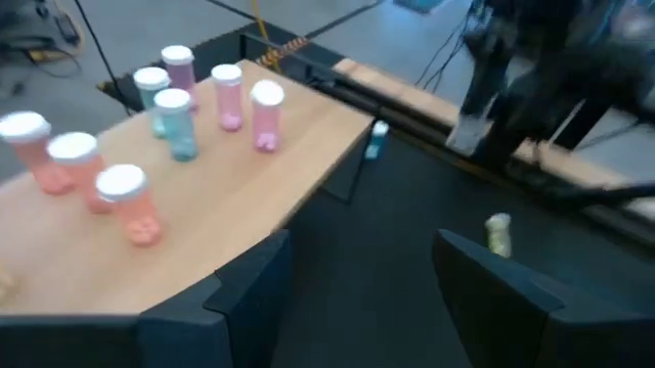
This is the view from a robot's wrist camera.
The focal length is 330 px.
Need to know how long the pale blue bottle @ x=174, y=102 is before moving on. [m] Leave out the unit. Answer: 0.064
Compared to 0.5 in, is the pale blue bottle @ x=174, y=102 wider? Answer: yes
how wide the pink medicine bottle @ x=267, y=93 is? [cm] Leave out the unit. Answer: 2.3
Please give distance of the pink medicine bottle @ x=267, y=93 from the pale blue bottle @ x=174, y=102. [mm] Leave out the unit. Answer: 74
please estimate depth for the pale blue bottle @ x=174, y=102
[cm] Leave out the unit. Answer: 26.0
